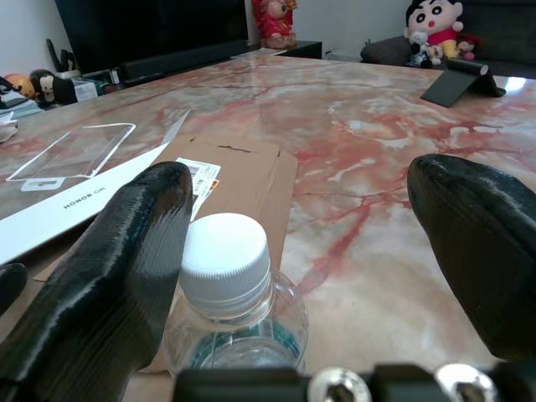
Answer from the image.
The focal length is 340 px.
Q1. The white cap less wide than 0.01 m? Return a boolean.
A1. false

